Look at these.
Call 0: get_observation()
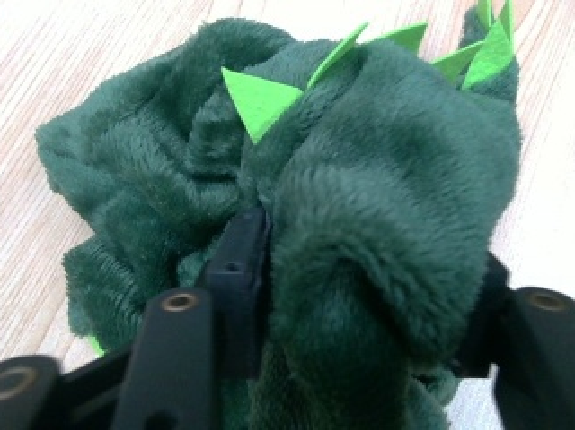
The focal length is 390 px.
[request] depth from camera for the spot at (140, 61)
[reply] 0.176 metres
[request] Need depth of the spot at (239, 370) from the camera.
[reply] 0.074 metres
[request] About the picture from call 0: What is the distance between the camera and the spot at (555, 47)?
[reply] 0.173 metres
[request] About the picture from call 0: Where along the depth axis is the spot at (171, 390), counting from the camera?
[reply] 0.051 metres
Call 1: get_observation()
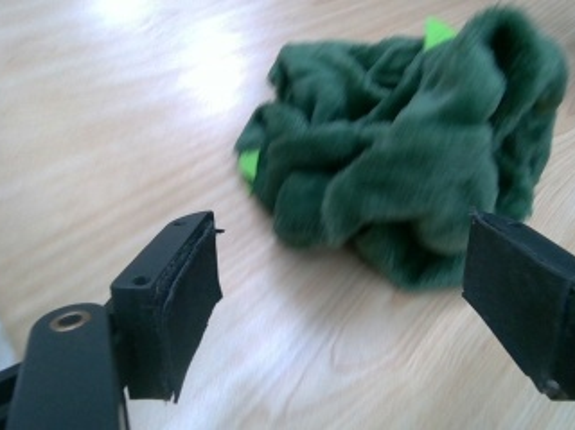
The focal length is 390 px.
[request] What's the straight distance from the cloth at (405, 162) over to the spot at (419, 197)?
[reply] 0.015 metres
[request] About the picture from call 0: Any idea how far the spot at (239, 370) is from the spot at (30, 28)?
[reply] 0.190 metres
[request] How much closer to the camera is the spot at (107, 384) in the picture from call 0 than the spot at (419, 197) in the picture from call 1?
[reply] 0.076 metres
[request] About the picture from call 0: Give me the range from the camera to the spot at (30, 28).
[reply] 0.180 metres
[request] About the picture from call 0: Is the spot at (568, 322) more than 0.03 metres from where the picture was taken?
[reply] yes
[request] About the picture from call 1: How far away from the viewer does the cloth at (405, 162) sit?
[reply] 0.140 metres
